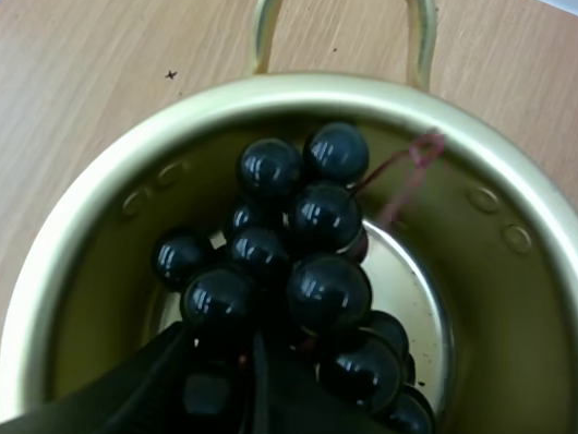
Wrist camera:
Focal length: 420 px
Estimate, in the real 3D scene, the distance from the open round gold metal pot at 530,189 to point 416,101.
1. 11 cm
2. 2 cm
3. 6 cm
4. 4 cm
4. 4 cm
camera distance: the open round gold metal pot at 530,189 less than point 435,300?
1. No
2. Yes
2. Yes
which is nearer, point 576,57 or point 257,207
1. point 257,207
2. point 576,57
1. point 257,207
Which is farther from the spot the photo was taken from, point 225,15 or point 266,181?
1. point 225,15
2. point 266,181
1. point 225,15
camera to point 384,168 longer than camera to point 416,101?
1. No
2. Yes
2. Yes
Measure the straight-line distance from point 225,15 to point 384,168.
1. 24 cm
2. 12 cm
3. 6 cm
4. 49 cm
2. 12 cm
